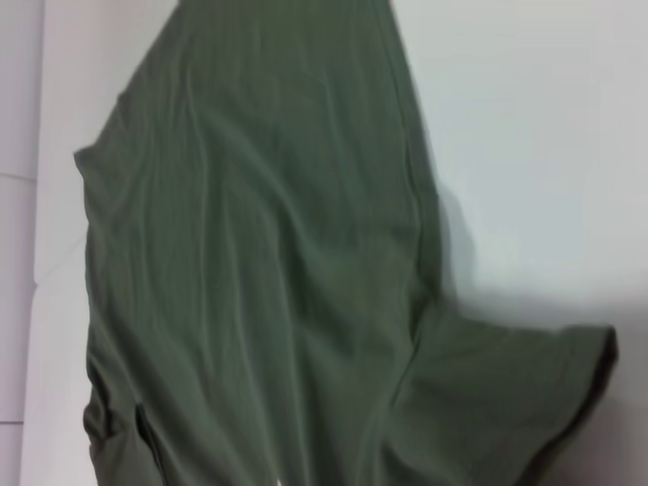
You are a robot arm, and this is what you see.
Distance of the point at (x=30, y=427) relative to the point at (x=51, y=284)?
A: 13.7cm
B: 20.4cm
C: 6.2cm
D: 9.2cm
B
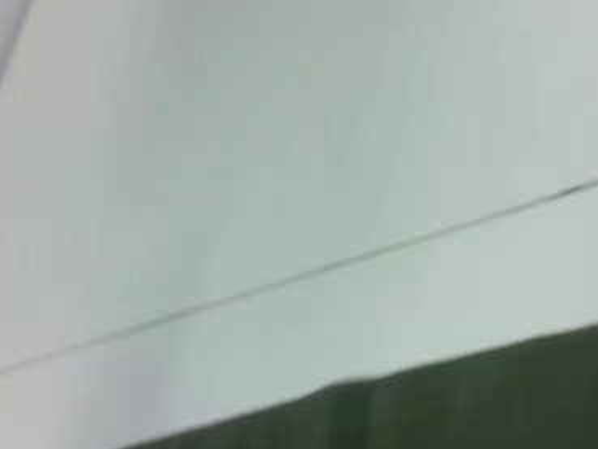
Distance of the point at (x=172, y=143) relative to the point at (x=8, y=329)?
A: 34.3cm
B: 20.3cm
B
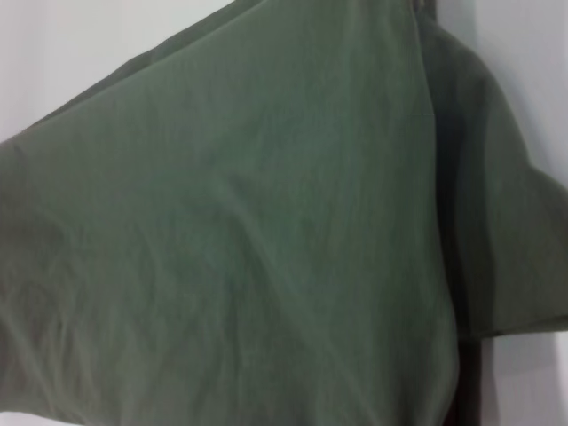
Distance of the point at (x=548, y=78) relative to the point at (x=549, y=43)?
1.2cm
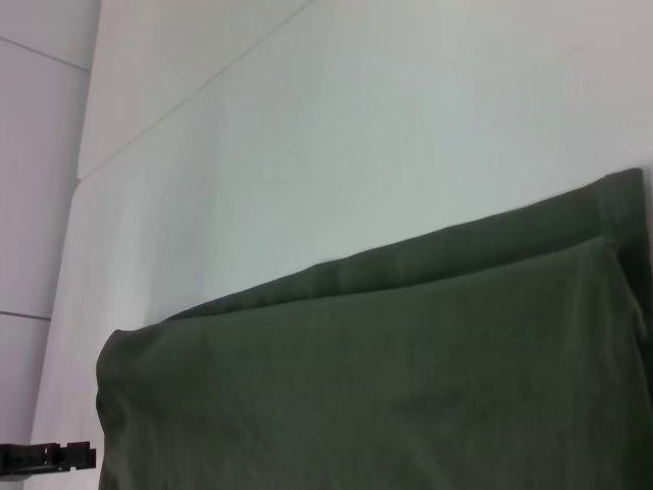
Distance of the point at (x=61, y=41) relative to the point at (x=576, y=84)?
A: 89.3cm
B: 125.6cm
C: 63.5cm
A
